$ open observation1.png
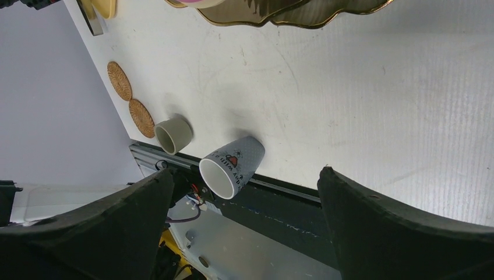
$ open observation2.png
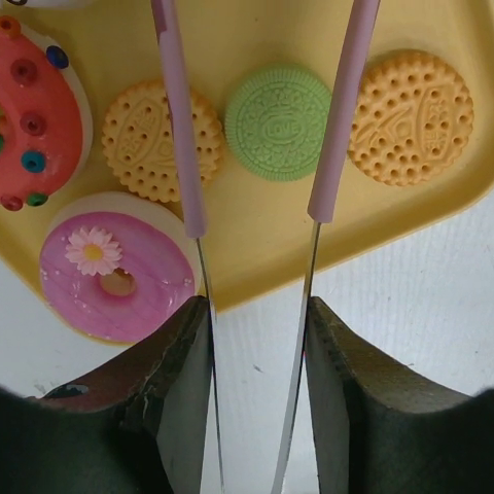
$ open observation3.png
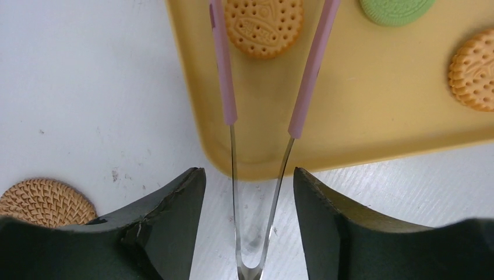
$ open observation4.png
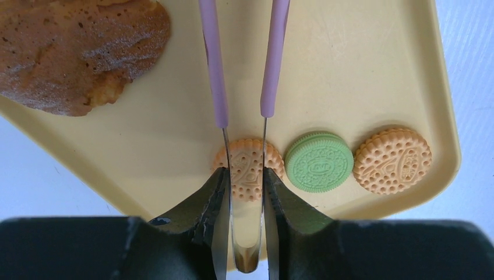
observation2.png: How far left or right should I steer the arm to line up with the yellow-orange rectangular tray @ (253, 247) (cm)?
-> 0.4 centimetres to the left
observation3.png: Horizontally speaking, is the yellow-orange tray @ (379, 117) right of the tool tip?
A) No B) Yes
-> B
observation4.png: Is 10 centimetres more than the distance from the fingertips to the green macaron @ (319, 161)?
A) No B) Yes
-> B
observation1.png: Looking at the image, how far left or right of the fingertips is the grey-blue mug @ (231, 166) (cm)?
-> 1.9 centimetres to the left
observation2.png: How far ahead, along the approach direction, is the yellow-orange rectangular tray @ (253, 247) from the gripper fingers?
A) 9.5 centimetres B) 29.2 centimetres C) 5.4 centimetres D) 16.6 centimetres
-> C
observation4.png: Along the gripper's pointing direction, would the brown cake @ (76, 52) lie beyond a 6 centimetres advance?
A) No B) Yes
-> A
